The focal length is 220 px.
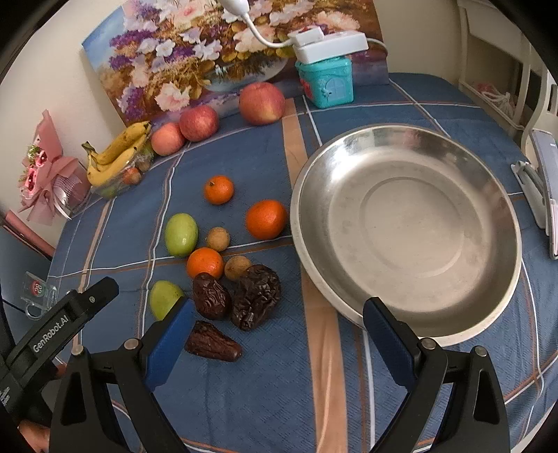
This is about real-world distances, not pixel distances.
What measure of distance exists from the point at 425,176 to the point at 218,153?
295 millimetres

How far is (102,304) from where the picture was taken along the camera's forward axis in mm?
114

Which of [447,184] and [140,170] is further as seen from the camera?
[140,170]

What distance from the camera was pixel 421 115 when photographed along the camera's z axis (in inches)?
9.55

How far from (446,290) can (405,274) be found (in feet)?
0.142

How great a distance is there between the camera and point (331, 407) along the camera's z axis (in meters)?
0.124

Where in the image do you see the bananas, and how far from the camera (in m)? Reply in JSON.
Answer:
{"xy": [117, 153], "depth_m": 0.344}

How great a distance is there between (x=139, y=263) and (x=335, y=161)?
286mm

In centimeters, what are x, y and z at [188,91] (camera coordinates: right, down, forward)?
(-18.2, -30.2, 33.0)

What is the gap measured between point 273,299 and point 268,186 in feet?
0.442

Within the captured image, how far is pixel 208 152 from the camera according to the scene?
1.063ft

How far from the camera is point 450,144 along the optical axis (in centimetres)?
16.9

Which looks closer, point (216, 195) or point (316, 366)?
point (316, 366)

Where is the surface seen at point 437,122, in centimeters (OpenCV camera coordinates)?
(24.8, -18.2, 22.7)

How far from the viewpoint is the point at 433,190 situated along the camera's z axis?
18.4cm

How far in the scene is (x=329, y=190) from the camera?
0.693ft

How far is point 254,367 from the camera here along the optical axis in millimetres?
157

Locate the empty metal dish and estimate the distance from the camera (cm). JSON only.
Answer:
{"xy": [408, 223], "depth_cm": 17.8}

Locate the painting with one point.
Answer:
[223, 49]

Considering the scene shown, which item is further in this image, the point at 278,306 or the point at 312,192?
the point at 312,192
